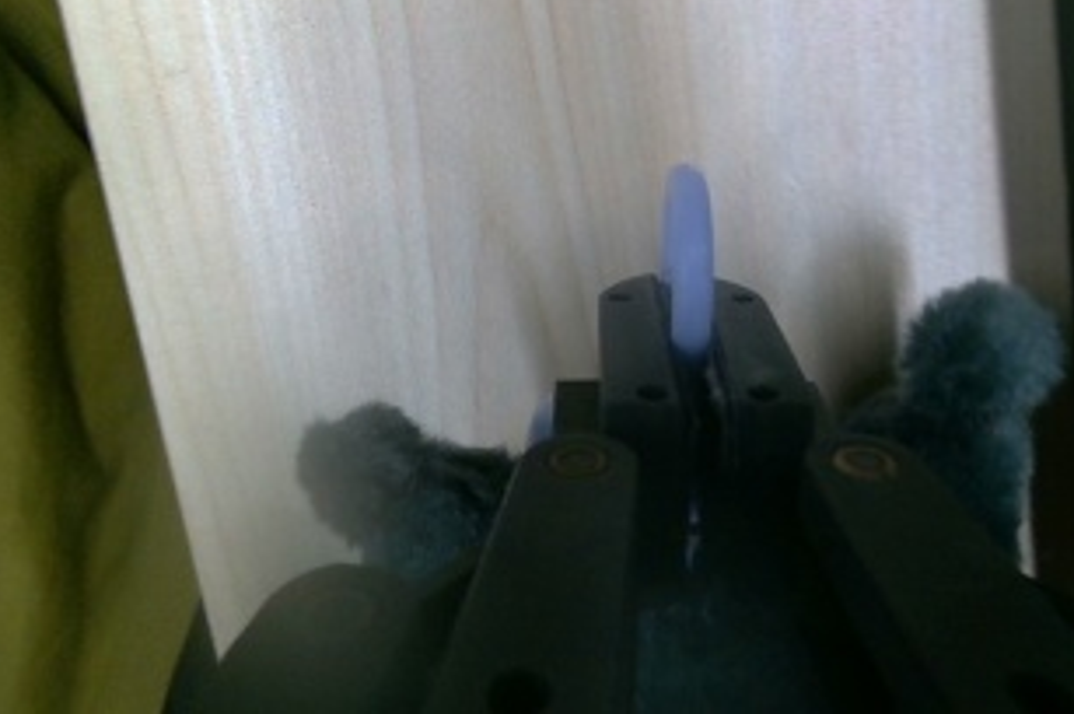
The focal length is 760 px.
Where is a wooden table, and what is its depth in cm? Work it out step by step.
Location: (533, 99)
Edge pixels: (124, 258), (1050, 39)
Size in pixels = sqrt((1050 - 124)**2 + (258 - 39)**2) = 952 px
True size ~ 16.0 cm
Depth = focal length * true size / size in pixels = 760 * 16.0 / 952 = 12.8 cm
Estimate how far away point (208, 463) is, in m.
0.146
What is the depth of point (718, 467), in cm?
8.2
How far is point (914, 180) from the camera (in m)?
0.119
